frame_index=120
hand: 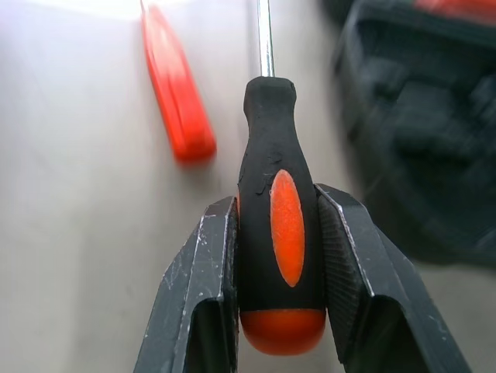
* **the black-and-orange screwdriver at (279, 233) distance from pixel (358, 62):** 9.8 cm.
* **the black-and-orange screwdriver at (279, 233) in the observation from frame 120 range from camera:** 7.6 cm.
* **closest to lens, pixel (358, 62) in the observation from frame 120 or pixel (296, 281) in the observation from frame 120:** Pixel (296, 281) in the observation from frame 120.
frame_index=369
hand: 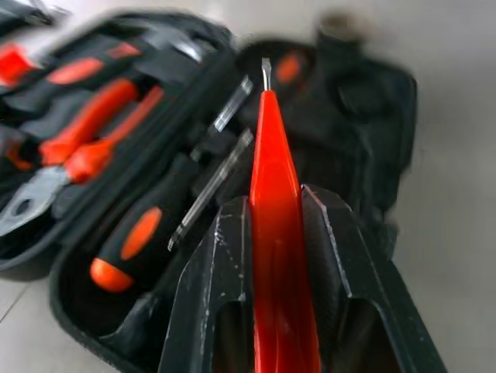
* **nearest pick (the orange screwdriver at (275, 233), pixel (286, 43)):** The orange screwdriver at (275, 233).
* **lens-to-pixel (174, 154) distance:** 18.7 cm.
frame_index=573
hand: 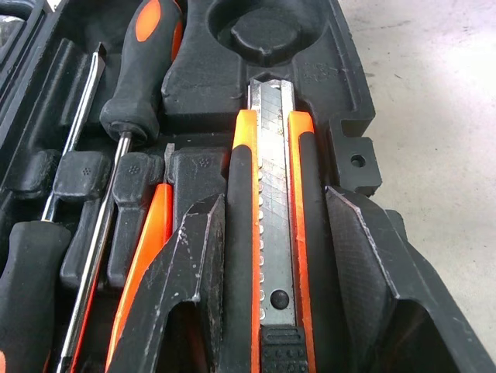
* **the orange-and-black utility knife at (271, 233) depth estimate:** 9.2 cm.
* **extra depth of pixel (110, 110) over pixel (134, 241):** 2.3 cm.
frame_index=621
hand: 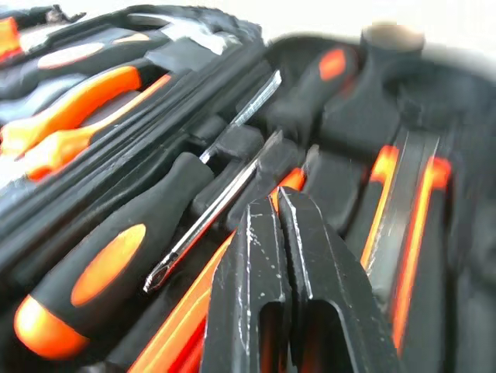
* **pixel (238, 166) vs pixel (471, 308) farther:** Pixel (238, 166).
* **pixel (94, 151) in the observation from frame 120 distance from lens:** 11.9 cm.
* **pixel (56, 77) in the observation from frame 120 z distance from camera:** 13.4 cm.
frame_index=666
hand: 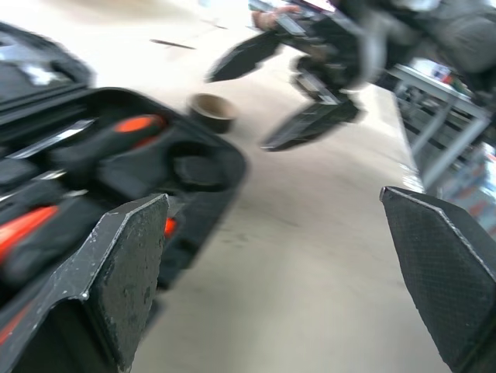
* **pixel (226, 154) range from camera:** 23.2 cm.
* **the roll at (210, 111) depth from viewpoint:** 31.8 cm.
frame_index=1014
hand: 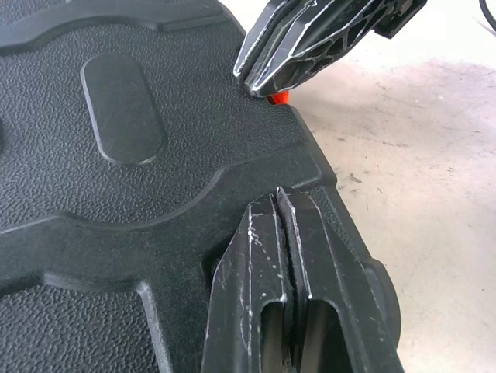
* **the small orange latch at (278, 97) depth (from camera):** 13.2 cm.
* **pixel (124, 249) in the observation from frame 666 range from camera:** 6.6 cm.
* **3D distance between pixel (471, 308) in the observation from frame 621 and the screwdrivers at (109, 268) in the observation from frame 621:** 10.9 cm.
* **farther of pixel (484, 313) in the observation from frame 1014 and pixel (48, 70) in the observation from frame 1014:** Pixel (484, 313) in the observation from frame 1014.
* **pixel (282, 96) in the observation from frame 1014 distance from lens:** 13.3 cm.
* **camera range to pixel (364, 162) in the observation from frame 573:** 10.6 cm.
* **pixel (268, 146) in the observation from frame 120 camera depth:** 9.2 cm.
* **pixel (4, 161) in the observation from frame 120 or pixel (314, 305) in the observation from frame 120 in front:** Pixel (314, 305) in the observation from frame 120.
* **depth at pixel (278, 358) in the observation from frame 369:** 7.5 cm.
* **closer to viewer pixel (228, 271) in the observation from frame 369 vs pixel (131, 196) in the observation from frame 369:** Pixel (228, 271) in the observation from frame 369.
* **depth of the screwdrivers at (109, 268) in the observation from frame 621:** 9.2 cm.
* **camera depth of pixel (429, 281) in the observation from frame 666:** 7.4 cm.
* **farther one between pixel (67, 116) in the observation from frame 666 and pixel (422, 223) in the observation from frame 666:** Pixel (67, 116) in the observation from frame 666.
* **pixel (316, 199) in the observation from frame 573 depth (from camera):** 9.4 cm.
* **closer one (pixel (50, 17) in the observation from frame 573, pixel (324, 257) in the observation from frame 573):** Pixel (324, 257) in the observation from frame 573.
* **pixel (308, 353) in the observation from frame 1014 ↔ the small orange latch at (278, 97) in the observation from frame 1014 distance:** 10.1 cm.
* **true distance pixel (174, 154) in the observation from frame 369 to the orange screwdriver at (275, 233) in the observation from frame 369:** 12.0 cm.
